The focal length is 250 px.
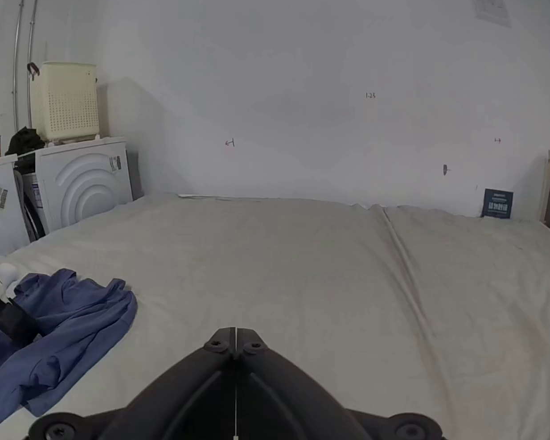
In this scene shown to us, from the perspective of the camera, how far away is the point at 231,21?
3.164 feet

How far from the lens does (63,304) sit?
1.152 ft

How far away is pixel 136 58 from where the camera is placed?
1.147 m

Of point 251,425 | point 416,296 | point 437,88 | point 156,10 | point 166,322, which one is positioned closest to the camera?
point 251,425

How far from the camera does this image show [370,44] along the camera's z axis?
858 mm

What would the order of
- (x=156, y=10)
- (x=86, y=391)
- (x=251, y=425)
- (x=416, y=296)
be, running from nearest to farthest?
(x=251, y=425) → (x=86, y=391) → (x=416, y=296) → (x=156, y=10)

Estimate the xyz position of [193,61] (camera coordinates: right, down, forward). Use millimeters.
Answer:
(-385, -812, 1077)

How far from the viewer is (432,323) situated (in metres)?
0.345

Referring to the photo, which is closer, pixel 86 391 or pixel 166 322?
pixel 86 391

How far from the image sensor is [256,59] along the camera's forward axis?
1.004 m

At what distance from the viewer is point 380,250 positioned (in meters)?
0.600

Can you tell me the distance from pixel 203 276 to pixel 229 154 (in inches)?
32.22

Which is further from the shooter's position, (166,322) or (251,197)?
(251,197)

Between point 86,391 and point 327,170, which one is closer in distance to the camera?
point 86,391

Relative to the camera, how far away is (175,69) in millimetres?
1115

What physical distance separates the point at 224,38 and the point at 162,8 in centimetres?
49.5

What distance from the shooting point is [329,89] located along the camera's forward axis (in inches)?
38.28

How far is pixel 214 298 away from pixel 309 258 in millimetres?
243

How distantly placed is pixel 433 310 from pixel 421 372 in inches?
5.61

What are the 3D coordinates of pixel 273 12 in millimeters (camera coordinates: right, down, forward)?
(33, -939, 907)

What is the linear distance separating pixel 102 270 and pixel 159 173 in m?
0.976

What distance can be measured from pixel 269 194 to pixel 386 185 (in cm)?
53.1

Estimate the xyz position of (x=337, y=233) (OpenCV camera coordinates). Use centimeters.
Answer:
(17.8, 3.8, 71.3)
